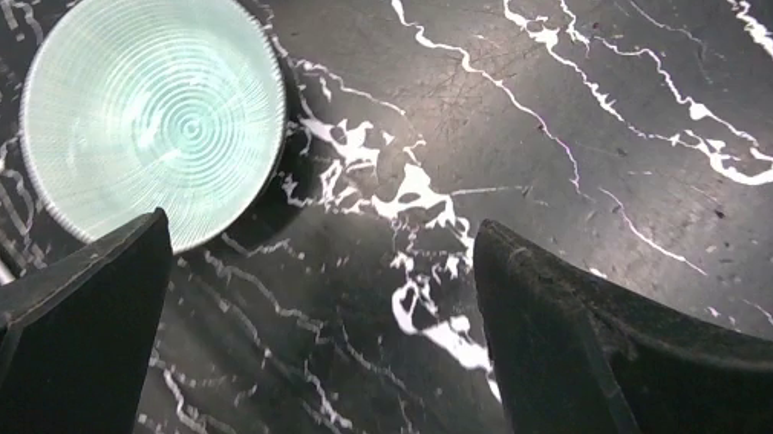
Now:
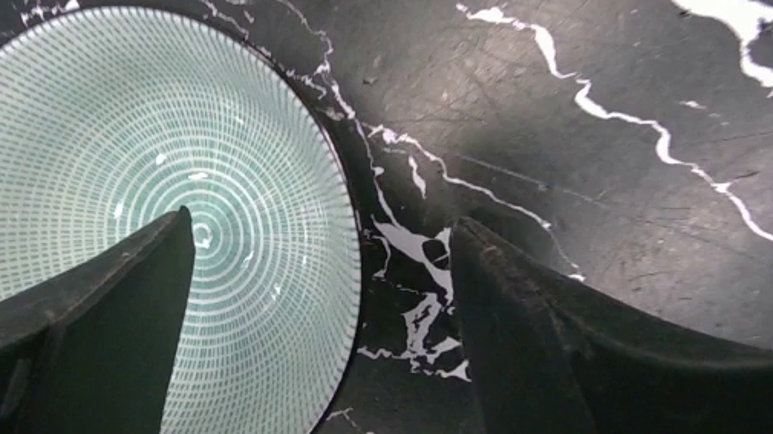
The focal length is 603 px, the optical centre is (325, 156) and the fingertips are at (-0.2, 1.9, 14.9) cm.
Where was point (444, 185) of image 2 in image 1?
[341, 93]
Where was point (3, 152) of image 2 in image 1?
[68, 79]
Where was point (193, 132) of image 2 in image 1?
[188, 62]
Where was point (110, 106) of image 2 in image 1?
[135, 46]
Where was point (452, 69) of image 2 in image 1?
[344, 24]
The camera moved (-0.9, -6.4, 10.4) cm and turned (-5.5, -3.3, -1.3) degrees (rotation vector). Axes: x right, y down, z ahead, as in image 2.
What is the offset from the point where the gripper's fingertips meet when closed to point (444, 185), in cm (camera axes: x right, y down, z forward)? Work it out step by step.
In image 1: (341, 93)
Lens distortion: small
Corrected for the turn = (341, 93) rotated by (5.5, 3.3, 1.3) degrees = (378, 34)
Shift in y = 34 − 185 = -151 px
Pixels from centre = 34 − 156 = -122 px
Depth = (focal length × move down − pixels from centre × move ahead) / shift = (603 × (-6.4) − (-122) × 10.4) / (-151) = (-3859.2 − (-1268.8)) / (-151) = -2590.4 / (-151) = 17.2 cm
Right of the camera = (x − centre x) × depth / focal length = (444 − 325) × 17.2 / 603 = 3.4 cm
Down from the camera = (y − centre y) × depth / focal length = (185 − 156) × 17.2 / 603 = 0.8 cm
From the fingertips = (right, down, depth) − fingertips = (3.4, 0.8, 17.2) − (-0.2, 1.9, 14.9) = (3.6, -1.1, 2.3) cm
Between the fingers? no
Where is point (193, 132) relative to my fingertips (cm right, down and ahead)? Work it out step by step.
In image 1: (188, 62)
Lens distortion: small
Corrected for the turn = (188, 62) rotated by (5.5, 3.3, 1.3) degrees = (225, 0)
Shift in y = 0 − 132 = -132 px
Pixels from centre = 0 − 156 = -156 px
Depth = (focal length × move down − pixels from centre × move ahead) / shift = (603 × (-6.4) − (-156) × 10.4) / (-132) = (-3859.2 − (-1622.4)) / (-132) = -2236.8 / (-132) = 16.9 cm
Right of the camera = (x − centre x) × depth / focal length = (193 − 325) × 16.9 / 603 = -3.7 cm
Down from the camera = (y − centre y) × depth / focal length = (132 − 156) × 16.9 / 603 = -0.7 cm
From the fingertips = (right, down, depth) − fingertips = (-3.7, -0.7, 16.9) − (-0.2, 1.9, 14.9) = (-3.5, -2.6, 2.0) cm
Between the fingers? no
